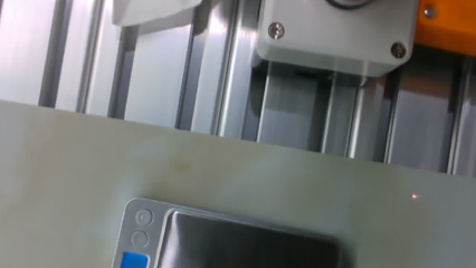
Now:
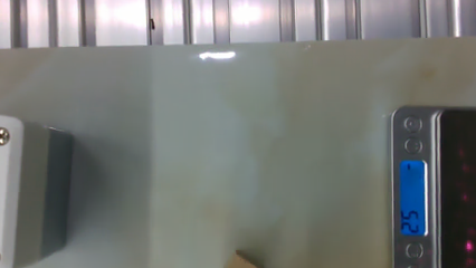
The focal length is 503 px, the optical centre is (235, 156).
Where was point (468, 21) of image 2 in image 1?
[234, 122]
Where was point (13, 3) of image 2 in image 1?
out of view
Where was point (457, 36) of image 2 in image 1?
[220, 135]
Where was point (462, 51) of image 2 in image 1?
[219, 153]
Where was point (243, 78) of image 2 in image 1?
out of view
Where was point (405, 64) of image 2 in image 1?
[160, 153]
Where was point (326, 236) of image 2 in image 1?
out of view
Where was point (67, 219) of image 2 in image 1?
out of view
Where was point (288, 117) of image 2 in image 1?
[30, 184]
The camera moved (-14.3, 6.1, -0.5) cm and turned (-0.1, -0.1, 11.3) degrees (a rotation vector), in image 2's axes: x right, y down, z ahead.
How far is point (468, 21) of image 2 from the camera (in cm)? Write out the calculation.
Same point in image 1: (234, 122)
Lens distortion: small
Corrected for the turn = (234, 122) rotated by (0.1, 0.1, -11.3) degrees = (228, 122)
Parallax in x = 228 - 468 = -240 px
Pixels from centre = 228 - 235 = -7 px
Depth = (focal length · move right - pixels from centre · move ahead) / parallax = (503 · (-14.3) - (-7) · (-0.5)) / (-240) = (-7192.9 - 3.5) / (-240) = -7196.4 / (-240) = 30.0 cm
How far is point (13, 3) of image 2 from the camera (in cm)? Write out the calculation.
Same point in image 1: out of view, so can't triangulate
Depth by eye ≈ 29.6 cm
